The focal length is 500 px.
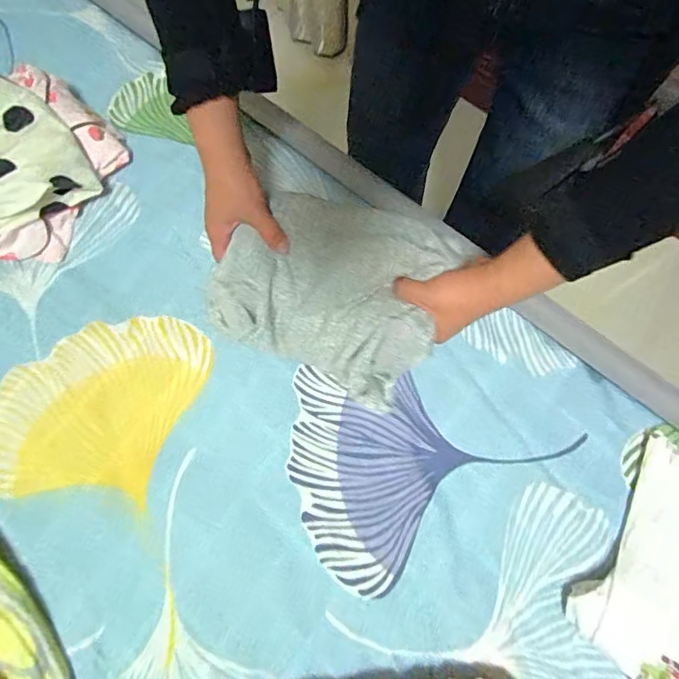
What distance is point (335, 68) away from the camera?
1253mm

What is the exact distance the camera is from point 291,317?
51.6 cm

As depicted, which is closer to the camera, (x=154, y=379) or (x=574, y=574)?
(x=574, y=574)

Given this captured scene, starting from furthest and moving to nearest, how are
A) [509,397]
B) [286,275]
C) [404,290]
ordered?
1. [509,397]
2. [286,275]
3. [404,290]

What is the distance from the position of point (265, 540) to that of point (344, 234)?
12.59 inches

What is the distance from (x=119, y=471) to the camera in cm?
54.5

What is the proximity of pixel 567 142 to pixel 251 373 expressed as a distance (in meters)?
0.417

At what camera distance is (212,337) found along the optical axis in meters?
0.573

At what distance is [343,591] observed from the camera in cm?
52.1

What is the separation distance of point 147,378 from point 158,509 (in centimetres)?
14.0

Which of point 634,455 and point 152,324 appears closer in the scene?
point 634,455

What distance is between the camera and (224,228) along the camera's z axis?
0.478 metres

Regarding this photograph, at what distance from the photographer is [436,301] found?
0.444 metres

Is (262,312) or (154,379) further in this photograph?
(154,379)

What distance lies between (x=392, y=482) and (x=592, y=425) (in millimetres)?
221

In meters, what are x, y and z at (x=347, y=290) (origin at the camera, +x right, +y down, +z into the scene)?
(0.008, -0.051, 0.480)

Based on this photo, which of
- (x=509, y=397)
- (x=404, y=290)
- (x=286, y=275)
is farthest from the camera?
(x=509, y=397)

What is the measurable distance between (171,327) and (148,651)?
1.046 ft

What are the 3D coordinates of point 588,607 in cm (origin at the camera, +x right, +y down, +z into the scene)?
(22.6, 23.8, 48.0)

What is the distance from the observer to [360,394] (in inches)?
18.03

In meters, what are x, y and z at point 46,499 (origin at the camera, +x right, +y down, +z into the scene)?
(-0.301, 0.160, 0.534)

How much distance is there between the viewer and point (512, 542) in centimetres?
52.4

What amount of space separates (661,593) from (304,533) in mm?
330
